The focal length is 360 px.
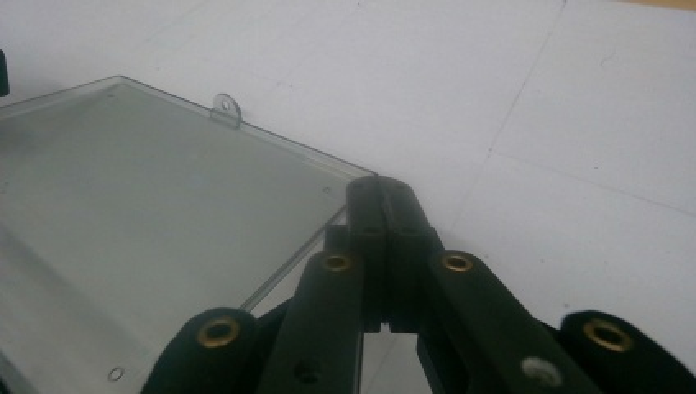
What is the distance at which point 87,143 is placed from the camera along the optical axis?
18.8cm

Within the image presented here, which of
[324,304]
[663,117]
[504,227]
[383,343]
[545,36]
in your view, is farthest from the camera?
[545,36]

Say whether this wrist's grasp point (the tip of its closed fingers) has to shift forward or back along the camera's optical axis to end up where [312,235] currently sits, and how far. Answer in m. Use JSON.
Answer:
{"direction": "forward", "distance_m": 0.028}

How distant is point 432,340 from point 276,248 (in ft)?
0.271

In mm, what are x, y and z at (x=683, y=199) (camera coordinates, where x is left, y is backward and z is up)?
(-127, -134, -1)

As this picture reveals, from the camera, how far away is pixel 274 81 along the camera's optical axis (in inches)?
8.03

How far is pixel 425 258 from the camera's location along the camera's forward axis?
0.250 ft

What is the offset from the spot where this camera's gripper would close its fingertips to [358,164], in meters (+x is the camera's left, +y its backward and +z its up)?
(0.004, -0.048, 0.021)

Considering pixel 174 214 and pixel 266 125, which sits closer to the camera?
pixel 174 214

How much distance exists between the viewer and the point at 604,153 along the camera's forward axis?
15.0cm

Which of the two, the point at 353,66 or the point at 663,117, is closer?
the point at 663,117

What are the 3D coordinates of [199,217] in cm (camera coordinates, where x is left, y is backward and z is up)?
(6.3, -15.2, -0.9)

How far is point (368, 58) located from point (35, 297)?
0.192 meters

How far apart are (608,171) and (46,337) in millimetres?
223

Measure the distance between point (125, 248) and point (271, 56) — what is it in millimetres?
138

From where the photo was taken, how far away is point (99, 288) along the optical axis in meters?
0.137

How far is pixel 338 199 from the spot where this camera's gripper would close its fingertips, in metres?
0.040

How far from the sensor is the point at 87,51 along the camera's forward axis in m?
0.247

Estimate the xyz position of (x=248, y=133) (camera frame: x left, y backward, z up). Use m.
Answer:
(0.050, -0.180, 0.032)

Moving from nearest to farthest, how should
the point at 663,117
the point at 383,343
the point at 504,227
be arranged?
1. the point at 383,343
2. the point at 504,227
3. the point at 663,117

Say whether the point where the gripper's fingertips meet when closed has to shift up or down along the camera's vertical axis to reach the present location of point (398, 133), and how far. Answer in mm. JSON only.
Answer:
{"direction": "up", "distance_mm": 36}

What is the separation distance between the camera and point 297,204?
15.1 centimetres

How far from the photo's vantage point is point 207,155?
174 millimetres

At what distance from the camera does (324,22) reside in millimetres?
238

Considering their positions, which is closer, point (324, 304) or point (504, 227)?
point (324, 304)

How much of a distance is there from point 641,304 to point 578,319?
3.16 inches

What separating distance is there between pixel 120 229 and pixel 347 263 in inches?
4.97
